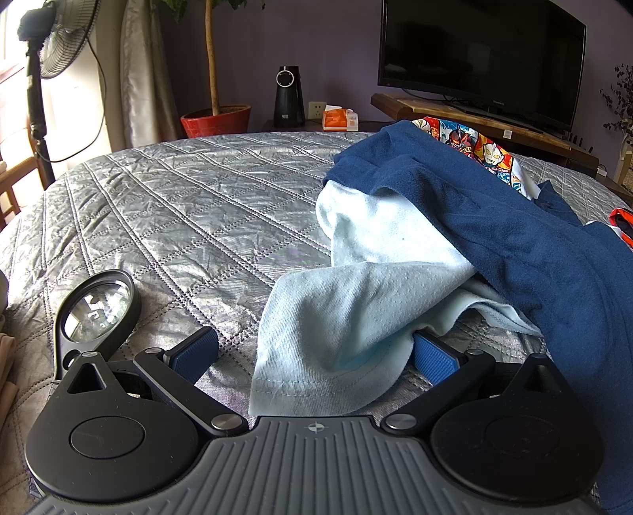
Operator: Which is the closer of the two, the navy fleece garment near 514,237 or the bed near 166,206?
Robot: The navy fleece garment
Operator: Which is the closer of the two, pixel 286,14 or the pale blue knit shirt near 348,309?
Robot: The pale blue knit shirt near 348,309
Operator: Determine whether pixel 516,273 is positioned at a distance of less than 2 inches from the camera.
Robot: No
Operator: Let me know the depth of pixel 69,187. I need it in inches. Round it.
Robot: ~14 inches
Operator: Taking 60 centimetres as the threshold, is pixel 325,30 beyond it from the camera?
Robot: Yes
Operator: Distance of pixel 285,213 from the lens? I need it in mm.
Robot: ~268 millimetres
